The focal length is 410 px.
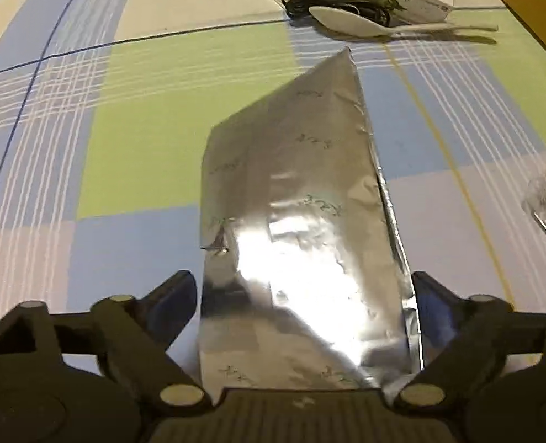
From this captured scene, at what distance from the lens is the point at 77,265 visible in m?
0.20

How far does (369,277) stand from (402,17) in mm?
247

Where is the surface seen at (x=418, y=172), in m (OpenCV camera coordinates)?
(0.081, -0.026, 0.220)

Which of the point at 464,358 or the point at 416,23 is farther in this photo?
the point at 416,23

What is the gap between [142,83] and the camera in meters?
0.28

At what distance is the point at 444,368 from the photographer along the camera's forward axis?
69mm

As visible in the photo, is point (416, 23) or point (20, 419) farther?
point (416, 23)

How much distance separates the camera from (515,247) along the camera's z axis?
19.0 cm

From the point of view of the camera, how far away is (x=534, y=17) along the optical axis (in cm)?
27.9

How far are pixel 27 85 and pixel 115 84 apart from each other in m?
0.09

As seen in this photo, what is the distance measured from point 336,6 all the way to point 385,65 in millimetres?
62

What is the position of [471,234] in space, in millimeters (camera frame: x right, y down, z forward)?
(103, 9, 197)

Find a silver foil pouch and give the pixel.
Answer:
[306, 208]

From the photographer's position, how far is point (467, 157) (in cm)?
22.4

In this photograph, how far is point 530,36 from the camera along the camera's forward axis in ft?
0.95

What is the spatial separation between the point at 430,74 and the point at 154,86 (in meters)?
0.20

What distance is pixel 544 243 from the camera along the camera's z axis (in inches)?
7.47
